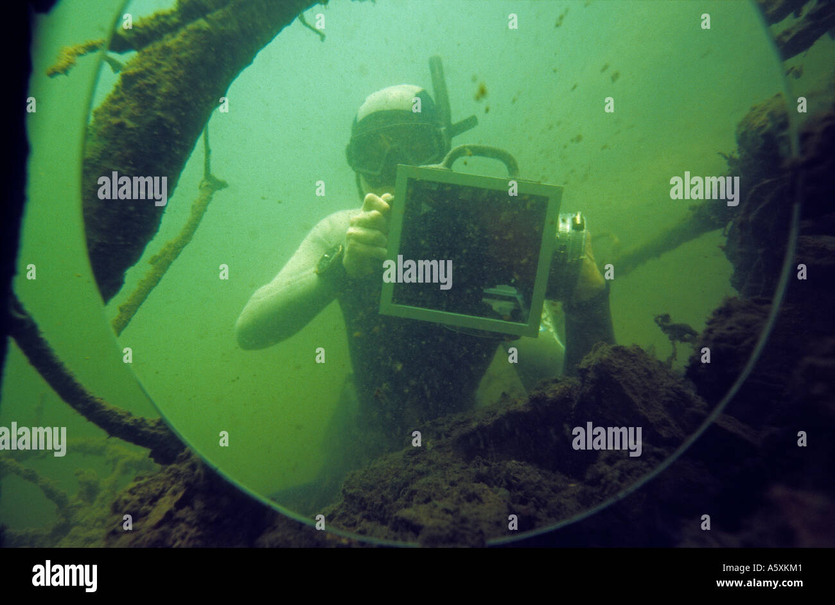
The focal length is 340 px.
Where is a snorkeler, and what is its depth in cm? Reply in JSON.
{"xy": [353, 278], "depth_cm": 64.1}
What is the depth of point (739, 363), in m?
0.412
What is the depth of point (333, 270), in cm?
64.7
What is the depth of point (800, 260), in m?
0.448
